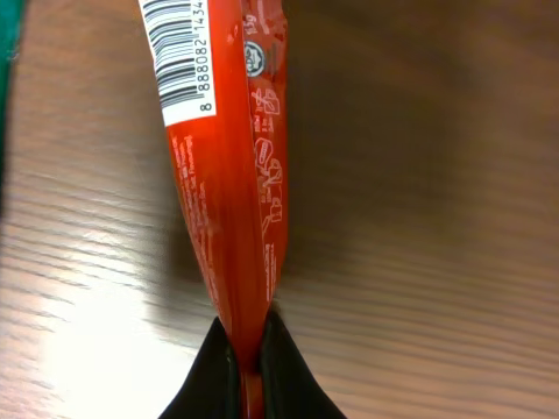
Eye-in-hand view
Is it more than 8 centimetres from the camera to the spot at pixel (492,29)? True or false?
True

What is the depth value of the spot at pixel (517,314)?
About 12.7 centimetres

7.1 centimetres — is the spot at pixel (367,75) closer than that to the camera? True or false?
False

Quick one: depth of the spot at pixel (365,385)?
About 12.3 centimetres

